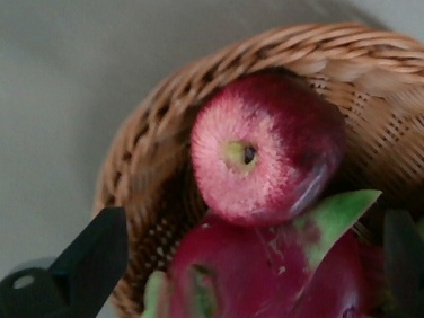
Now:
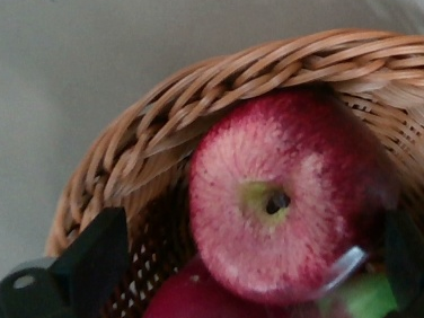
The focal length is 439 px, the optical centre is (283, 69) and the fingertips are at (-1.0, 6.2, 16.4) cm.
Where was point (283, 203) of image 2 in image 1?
[252, 154]
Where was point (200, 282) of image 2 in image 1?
[208, 227]
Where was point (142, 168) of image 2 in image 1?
[155, 152]
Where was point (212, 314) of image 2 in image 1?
[219, 243]
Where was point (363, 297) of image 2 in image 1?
[324, 212]
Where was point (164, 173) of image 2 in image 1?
[171, 157]
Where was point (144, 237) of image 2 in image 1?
[164, 211]
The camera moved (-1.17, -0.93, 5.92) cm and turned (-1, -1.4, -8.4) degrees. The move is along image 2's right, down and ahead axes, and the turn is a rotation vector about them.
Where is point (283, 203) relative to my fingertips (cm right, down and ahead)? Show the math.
Match in image 1: (252, 154)
Lens distortion: small
With the camera's turn undone = (252, 154) rotated by (1, 1.4, 8.4) degrees = (251, 141)
Shift in y = 141 - 203 = -62 px
Pixels from centre = 141 - 69 = 72 px
Depth = (focal length · move down - pixels from centre · move ahead) / shift = (439 · (-0.93) - 72 · 5.92) / (-62) = (-408.27 - 426.24) / (-62) = -834.51 / (-62) = 13.5 cm
Right of the camera = (x - centre x) · depth / focal length = (283 - 283) · 13.5 / 439 = 0.0 cm
Down from the camera = (y - centre y) · depth / focal length = (203 - 69) · 13.5 / 439 = 4.1 cm
Offset = (right, down, depth) - fingertips = (0.0, 4.1, 13.5) - (-1.0, 6.2, 16.4) = (1.0, -2.1, -2.9) cm
Would the fingertips close on that exact spot? no
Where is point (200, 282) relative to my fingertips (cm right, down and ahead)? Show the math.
Match in image 1: (208, 227)
Lens distortion: small
With the camera's turn undone = (208, 227) rotated by (1, 1.4, 8.4) degrees = (198, 206)
Shift in y = 206 - 282 = -76 px
Pixels from centre = 206 - 69 = 137 px
Depth = (focal length · move down - pixels from centre · move ahead) / shift = (439 · (-0.93) - 137 · 5.92) / (-76) = (-408.27 - 811.04) / (-76) = -1219.31 / (-76) = 16.0 cm
Right of the camera = (x - centre x) · depth / focal length = (200 - 283) · 16.0 / 439 = -3.0 cm
Down from the camera = (y - centre y) · depth / focal length = (282 - 69) · 16.0 / 439 = 7.8 cm
Offset = (right, down, depth) - fingertips = (-3.0, 7.8, 16.0) - (-1.0, 6.2, 16.4) = (-2.0, 1.6, -0.4) cm
Would the fingertips close on that exact spot? maybe
